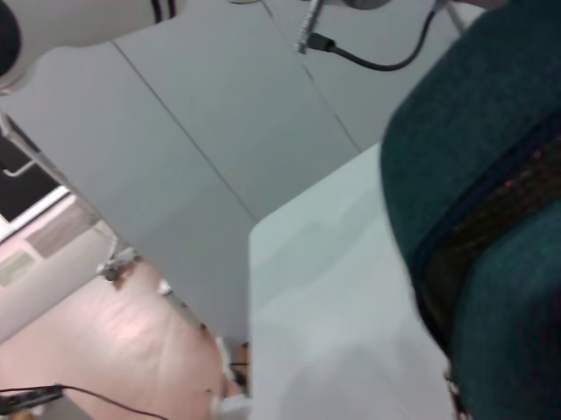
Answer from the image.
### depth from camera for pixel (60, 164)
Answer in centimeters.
The depth is 152.8 cm.

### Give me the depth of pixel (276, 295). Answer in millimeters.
It's 528 mm away.

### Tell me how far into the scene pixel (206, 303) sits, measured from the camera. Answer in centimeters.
Close to 176.8 cm.

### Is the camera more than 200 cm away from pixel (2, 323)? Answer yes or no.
Yes

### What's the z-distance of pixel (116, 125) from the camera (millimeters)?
Roughly 1496 mm.

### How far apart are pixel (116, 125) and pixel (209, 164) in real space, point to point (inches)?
Roughly 11.0 in in a straight line.

